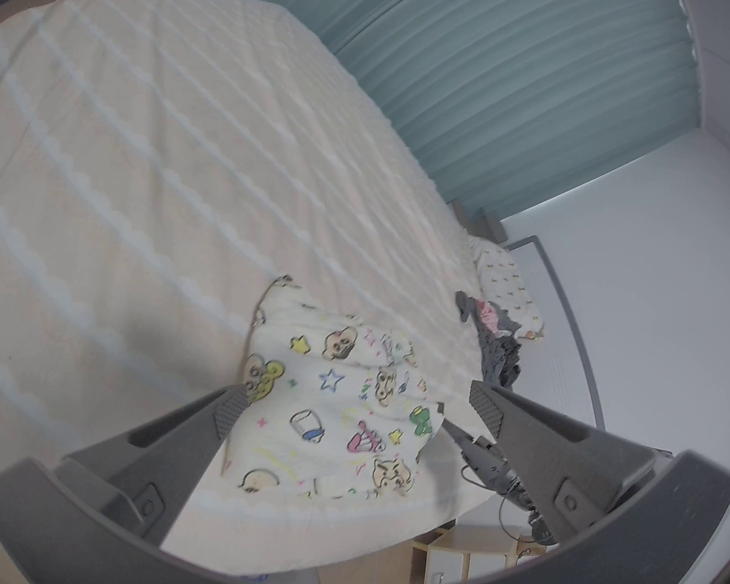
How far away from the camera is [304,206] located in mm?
335

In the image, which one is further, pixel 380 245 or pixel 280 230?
pixel 380 245

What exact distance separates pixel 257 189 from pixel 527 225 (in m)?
1.95

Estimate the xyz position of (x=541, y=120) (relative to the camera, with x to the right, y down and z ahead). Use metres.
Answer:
(1.134, -1.051, 1.060)

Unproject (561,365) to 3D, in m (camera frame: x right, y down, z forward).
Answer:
(1.023, 0.401, 1.015)

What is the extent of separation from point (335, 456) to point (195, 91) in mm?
484

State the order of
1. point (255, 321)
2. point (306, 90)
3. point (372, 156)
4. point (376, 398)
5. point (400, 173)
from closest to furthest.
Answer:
point (255, 321), point (376, 398), point (306, 90), point (372, 156), point (400, 173)

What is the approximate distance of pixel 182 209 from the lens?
18.8 cm

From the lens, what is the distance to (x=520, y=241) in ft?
5.09

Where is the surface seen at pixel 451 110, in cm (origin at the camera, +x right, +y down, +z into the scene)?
(52.8, -106.2, 112.6)

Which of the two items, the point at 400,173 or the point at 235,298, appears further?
the point at 400,173

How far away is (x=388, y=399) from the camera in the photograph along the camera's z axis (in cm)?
27.2

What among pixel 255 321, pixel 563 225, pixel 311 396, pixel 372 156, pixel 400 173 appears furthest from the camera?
pixel 563 225

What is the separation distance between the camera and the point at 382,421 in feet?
0.80

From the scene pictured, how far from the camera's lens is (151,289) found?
15.2cm

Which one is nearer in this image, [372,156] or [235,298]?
[235,298]

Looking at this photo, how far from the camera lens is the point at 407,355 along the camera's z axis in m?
0.40

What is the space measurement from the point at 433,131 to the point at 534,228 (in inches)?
40.98

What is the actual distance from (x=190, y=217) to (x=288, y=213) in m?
0.14

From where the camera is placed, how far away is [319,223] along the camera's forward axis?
13.84 inches

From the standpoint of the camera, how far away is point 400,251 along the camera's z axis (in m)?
0.56

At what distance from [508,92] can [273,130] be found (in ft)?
4.86

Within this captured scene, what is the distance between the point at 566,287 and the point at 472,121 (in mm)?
1160
